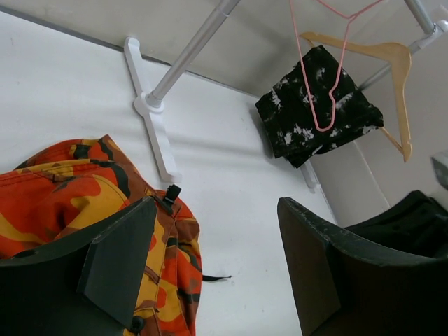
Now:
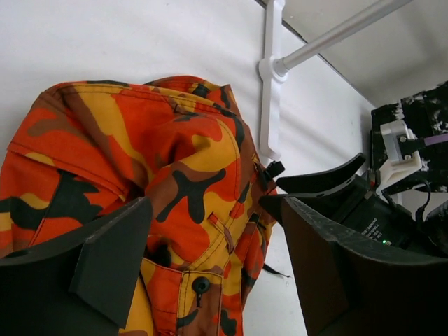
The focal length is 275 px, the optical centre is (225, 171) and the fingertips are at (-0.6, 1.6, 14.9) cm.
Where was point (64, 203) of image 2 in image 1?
out of view
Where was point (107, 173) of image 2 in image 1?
out of view
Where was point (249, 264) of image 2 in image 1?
[184, 283]
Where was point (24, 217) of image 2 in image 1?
out of view
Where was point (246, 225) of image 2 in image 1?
[166, 251]
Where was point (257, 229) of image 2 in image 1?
[179, 250]
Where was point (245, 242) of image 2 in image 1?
[171, 266]
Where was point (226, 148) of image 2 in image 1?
[108, 197]
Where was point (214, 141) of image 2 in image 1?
[93, 197]
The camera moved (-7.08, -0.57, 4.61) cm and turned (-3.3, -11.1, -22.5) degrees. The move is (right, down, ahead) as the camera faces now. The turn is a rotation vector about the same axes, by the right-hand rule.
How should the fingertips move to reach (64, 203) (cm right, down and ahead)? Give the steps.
In image 1: out of view, so can't triangulate
Depth ≈ 24.6 cm
Right of the camera ≈ -14.6 cm
Down from the camera ≈ 2.8 cm
Offset = (right, down, depth) − fingertips = (-14.6, 2.8, 24.6) − (-0.6, 1.6, 14.9) = (-14.0, 1.2, 9.7) cm
Between the fingers? no
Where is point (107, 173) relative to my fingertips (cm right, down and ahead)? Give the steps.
In image 1: out of view, so can't triangulate
Depth ≈ 27.4 cm
Right of the camera = (x − centre x) × depth ÷ focal length = (107 − 225) × 27.4 ÷ 275 = -11.8 cm
Down from the camera = (y − centre y) × depth ÷ focal length = (173 − 171) × 27.4 ÷ 275 = 0.2 cm
Offset = (right, down, depth) − fingertips = (-11.8, 0.2, 27.4) − (-0.6, 1.6, 14.9) = (-11.2, -1.4, 12.5) cm
Between the fingers? no
